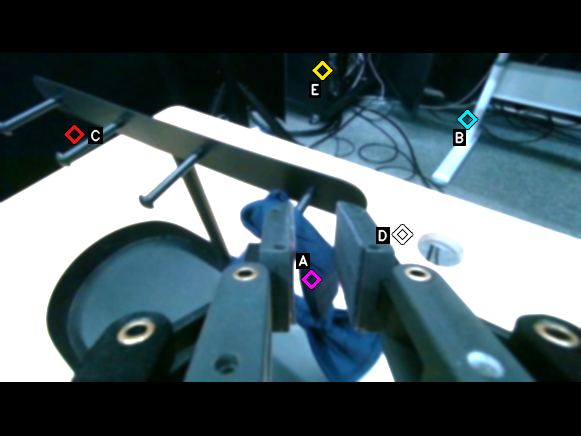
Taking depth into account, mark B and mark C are 1767 mm apart.
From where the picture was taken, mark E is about 1415 mm away.
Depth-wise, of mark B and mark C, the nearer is mark C.
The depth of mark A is 112 mm.
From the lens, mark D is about 337 mm away.
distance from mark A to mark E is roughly 1499 mm
